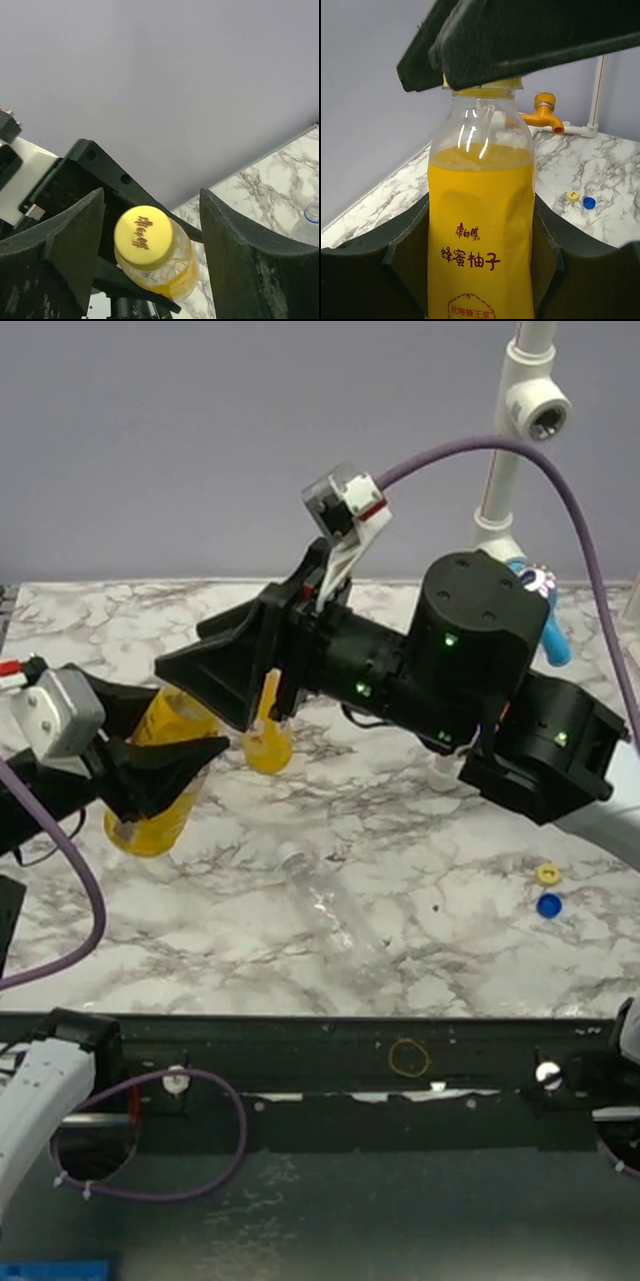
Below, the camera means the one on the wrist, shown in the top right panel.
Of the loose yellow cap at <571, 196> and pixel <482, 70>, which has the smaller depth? Pixel <482, 70>
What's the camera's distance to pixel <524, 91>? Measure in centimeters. Approximately 98.6cm
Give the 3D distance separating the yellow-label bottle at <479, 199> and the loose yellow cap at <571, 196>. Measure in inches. Approximately 24.5in
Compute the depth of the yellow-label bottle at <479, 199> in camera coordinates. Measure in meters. Approximately 0.091m
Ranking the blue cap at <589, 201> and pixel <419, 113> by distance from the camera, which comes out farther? Pixel <419, 113>
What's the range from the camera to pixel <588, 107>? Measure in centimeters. Approximately 85.8cm
